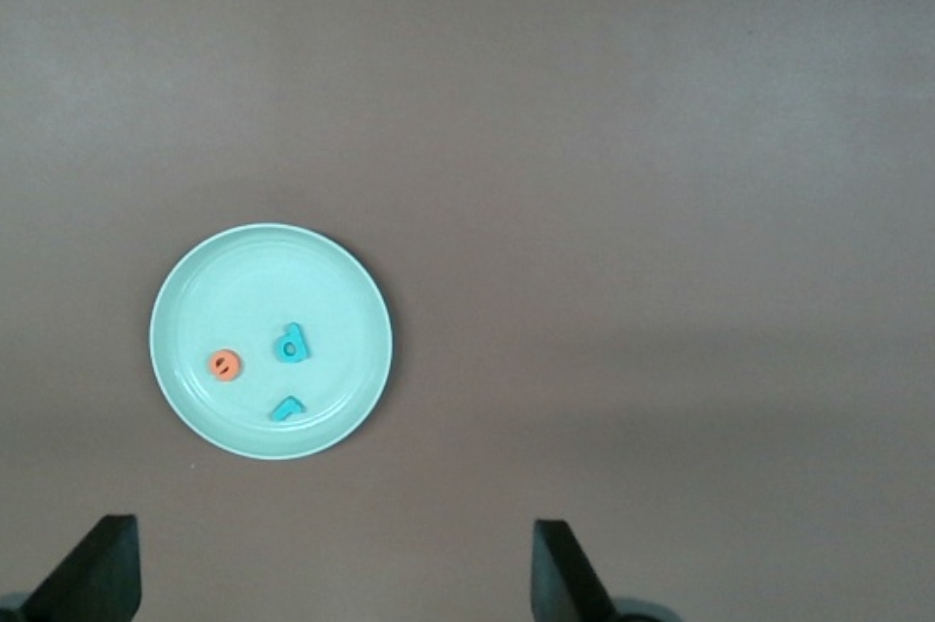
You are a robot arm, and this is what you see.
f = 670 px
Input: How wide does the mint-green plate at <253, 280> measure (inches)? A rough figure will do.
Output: Around 8 in across.
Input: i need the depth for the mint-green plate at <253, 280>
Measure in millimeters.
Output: 558 mm.
